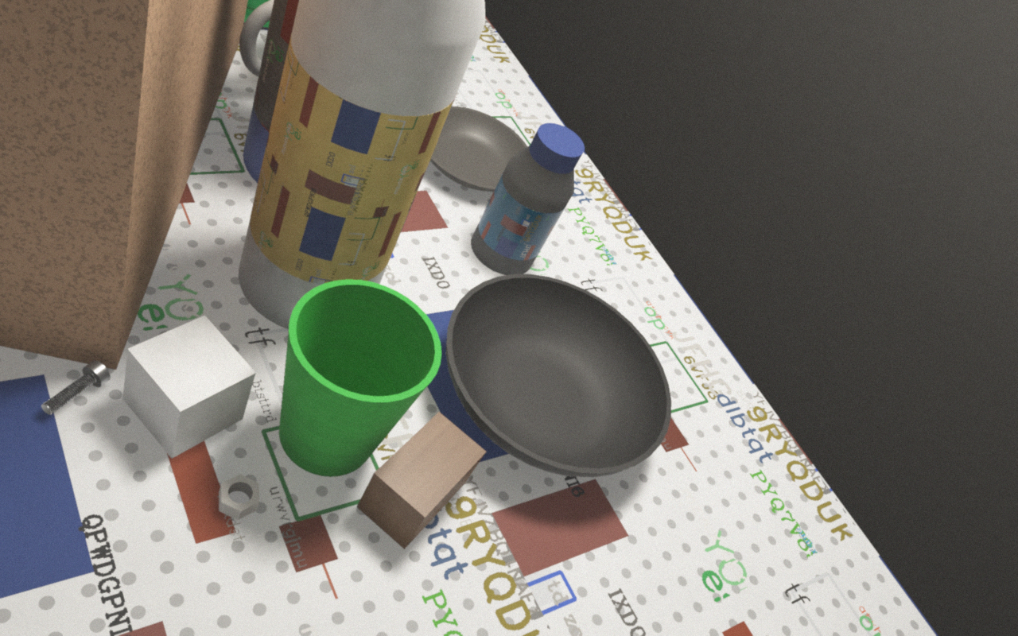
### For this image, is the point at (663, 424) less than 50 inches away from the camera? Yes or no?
yes

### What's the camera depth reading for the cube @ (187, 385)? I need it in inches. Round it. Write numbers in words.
fourteen inches

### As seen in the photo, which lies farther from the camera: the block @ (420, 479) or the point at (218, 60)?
the point at (218, 60)

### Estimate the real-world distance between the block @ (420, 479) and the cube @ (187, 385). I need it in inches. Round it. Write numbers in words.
four inches

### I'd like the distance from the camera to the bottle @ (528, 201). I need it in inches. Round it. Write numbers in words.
twenty inches

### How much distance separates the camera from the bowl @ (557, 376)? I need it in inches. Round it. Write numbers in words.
twenty inches

